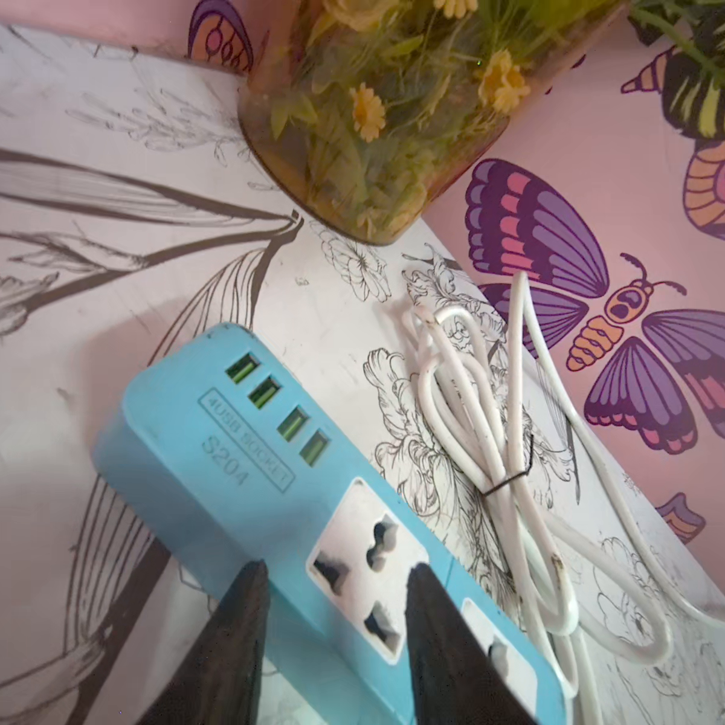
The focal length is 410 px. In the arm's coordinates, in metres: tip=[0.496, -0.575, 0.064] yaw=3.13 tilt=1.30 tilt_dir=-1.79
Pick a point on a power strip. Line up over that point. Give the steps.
Power strip: at (219, 451)
Spot straight below the gripper: (318, 595)
Error right in the picture ≈ -0.032 m
Error up in the picture ≈ 0.026 m
Picture right, in the arm's axes = (cos(yaw), sin(yaw)) = (cos(3.13), sin(3.13)) = (-1.000, 0.012)
Picture up, in the arm's axes = (-sin(yaw), cos(yaw)) = (-0.012, -1.000)
Move = error right × picture right + error up × picture up = -0.032 × (-1.000, 0.012) + 0.026 × (-0.012, -1.000) = (0.032, -0.026) m
Goal = tip + move = (0.496, -0.575) + (0.032, -0.026) = (0.528, -0.601) m
Length of the move = √(0.032² + (-0.026)²) = 0.041 m
Lined up before moving (within 0.02 m)? 0.041 ≥ 0.02, so no
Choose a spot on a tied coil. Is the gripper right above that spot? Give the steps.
Tied coil: at (487, 439)
Spot straight below the gripper: (318, 595)
Error right in the picture ≈ 0.106 m
Error up in the picture ≈ 0.084 m
Picture right, in the arm's axes = (cos(yaw), sin(yaw)) = (cos(3.13), sin(3.13)) = (-1.000, 0.012)
Picture up, in the arm's axes = (-sin(yaw), cos(yaw)) = (-0.012, -1.000)
Move = error right × picture right + error up × picture up = 0.106 × (-1.000, 0.012) + 0.084 × (-0.012, -1.000) = (-0.107, -0.083) m
Goal = tip + move = (0.496, -0.575) + (-0.107, -0.083) = (0.389, -0.658) m
Length of the move = √((-0.107)² + (-0.083)²) = 0.135 m
Lined up (within 0.02 m)? 0.135 ≥ 0.02, so no
